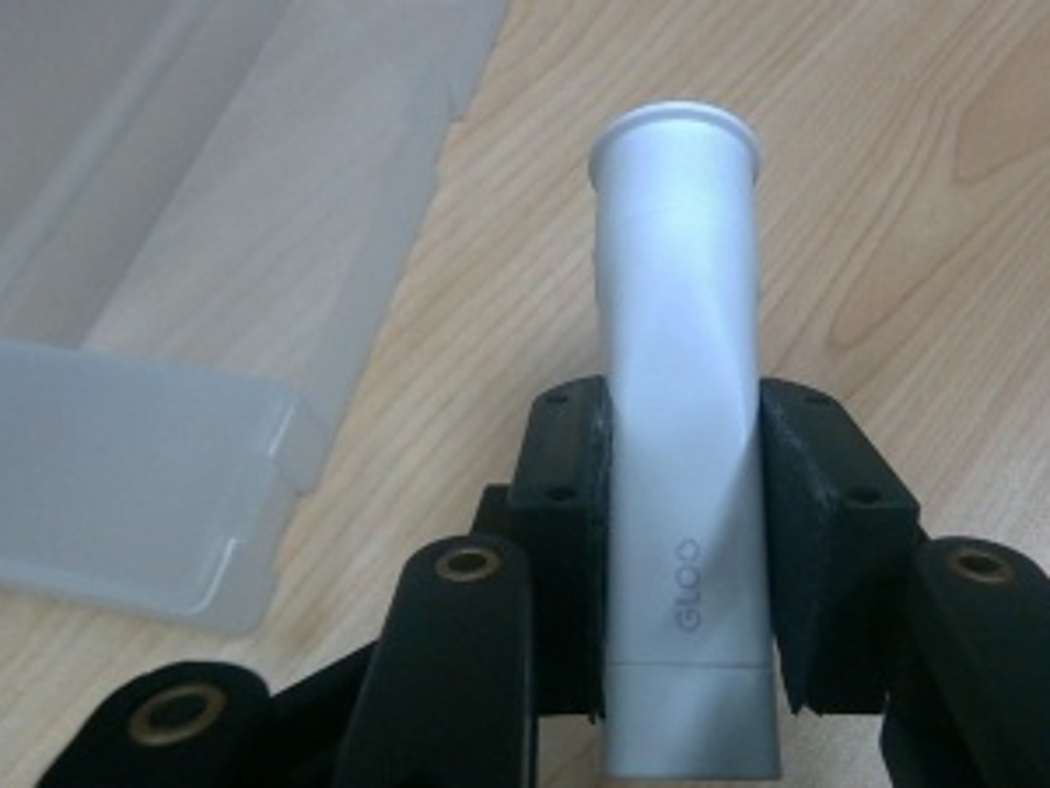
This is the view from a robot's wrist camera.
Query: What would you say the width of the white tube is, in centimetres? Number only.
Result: 1.8
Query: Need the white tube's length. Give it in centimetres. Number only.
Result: 8.9
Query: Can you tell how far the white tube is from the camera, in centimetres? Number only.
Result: 8.6
